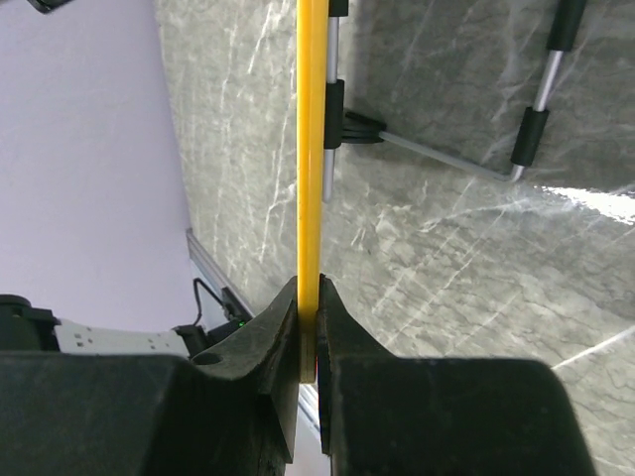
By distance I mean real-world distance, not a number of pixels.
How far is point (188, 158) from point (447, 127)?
550mm

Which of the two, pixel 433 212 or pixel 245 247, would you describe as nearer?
pixel 433 212

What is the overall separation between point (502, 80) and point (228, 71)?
337 millimetres

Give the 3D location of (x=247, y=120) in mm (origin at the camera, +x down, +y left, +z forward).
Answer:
(-131, 88, 441)

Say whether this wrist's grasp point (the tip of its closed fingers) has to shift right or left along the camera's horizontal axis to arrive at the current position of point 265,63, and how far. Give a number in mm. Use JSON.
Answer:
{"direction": "left", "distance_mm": 52}

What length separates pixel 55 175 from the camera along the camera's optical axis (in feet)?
2.099

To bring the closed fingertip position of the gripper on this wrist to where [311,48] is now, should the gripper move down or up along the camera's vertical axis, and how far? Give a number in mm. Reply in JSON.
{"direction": "up", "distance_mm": 60}

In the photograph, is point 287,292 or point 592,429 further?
point 592,429

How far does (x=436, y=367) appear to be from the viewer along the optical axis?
1.31 inches

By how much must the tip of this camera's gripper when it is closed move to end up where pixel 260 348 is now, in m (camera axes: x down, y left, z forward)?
(0.005, 0.008, -0.069)

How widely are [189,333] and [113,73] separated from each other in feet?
1.413

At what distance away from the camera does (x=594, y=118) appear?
0.166 metres

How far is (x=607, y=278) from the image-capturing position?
181 millimetres

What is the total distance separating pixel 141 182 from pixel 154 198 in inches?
1.63

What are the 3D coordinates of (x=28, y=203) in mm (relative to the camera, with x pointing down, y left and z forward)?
(-53, 491, 637)

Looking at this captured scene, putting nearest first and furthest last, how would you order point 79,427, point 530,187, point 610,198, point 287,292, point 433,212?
point 79,427 < point 287,292 < point 610,198 < point 530,187 < point 433,212

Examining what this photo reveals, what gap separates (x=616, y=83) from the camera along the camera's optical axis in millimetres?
156

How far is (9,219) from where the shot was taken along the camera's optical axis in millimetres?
631

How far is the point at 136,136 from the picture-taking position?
0.683 m

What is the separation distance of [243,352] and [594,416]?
0.219m

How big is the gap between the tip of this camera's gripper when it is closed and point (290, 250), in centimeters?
30.3

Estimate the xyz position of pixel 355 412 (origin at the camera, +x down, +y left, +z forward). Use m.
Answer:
(0.014, -0.002, 0.031)

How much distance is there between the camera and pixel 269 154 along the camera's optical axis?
421mm

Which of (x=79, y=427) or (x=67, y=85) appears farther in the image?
(x=67, y=85)

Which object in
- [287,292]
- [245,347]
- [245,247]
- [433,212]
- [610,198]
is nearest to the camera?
[245,347]

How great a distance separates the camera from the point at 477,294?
24.6cm

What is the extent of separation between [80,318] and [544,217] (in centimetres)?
86.2
